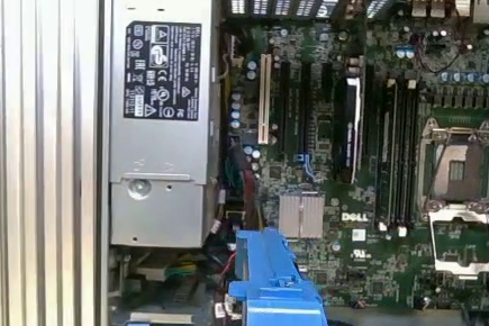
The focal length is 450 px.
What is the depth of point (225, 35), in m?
0.40
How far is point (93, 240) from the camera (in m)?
0.31
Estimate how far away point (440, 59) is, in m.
0.44
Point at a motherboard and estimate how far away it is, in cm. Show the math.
Position in the image: (378, 136)
Endpoints: (383, 305), (391, 14)
Apparent size = sqrt((391 - 383)^2 + (305 - 14)^2) = 291 px
True size ≈ 29.5 cm
Depth = focal length * true size / apparent size = 450 * 29.5 / 291 = 45.6 cm
